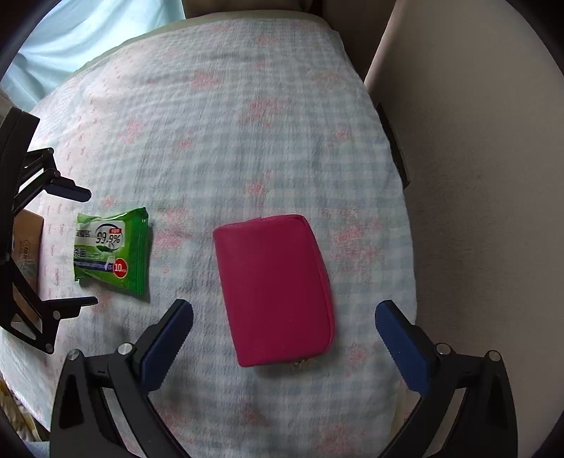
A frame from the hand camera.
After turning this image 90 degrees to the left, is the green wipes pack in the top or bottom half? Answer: Bottom.
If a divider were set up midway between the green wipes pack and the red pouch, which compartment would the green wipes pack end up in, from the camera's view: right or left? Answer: Left.
